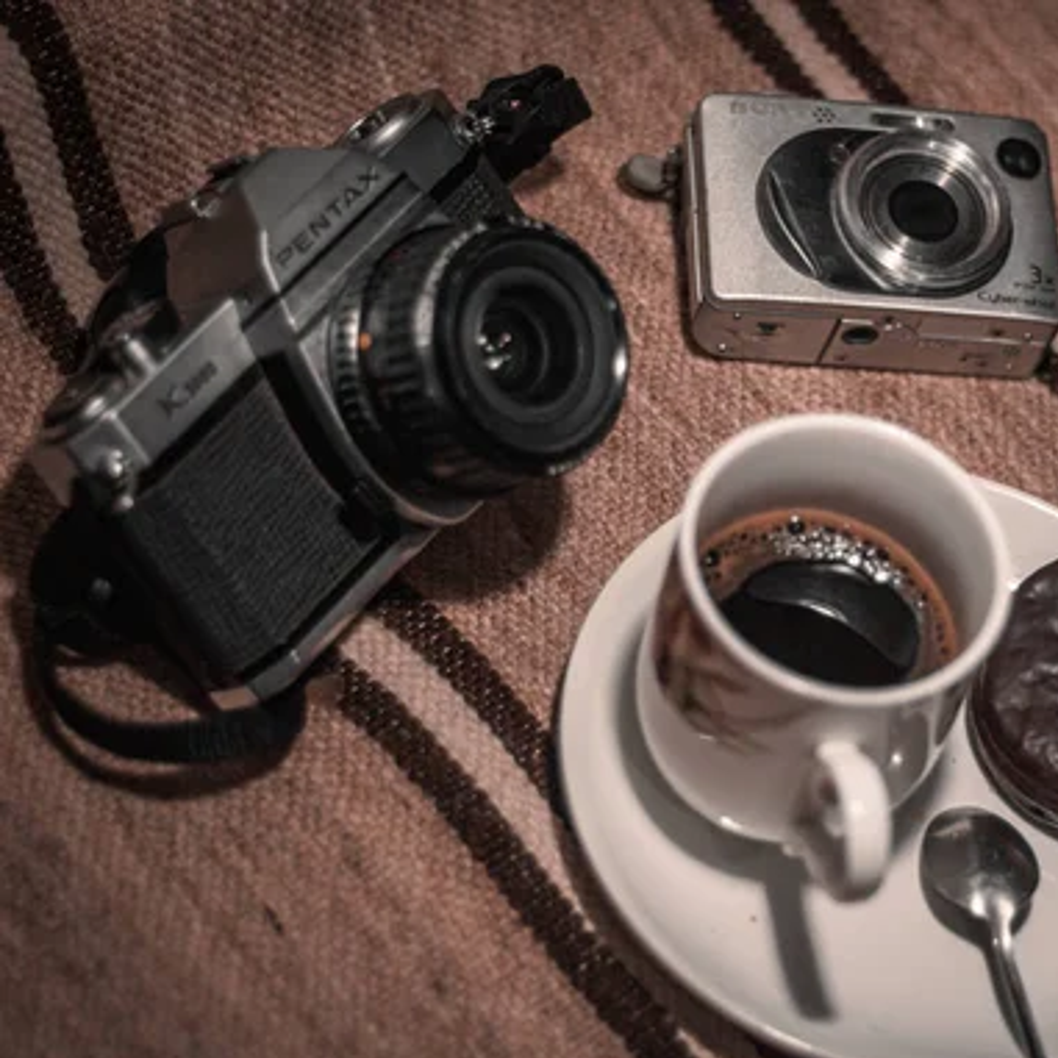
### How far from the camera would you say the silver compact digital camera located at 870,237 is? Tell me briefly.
About 62.3cm.

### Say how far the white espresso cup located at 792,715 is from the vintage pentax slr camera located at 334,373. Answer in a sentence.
It's about 13.1cm.

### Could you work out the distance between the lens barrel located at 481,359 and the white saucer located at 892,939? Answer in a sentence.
The distance is about 15.0cm.

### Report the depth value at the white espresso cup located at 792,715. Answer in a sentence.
The depth is 48.1cm.

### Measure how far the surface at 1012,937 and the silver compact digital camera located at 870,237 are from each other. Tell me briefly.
18.5cm

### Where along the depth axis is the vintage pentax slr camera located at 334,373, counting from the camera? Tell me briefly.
Around 53.5cm.

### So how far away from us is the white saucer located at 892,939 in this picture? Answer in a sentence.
It's 53.3cm away.

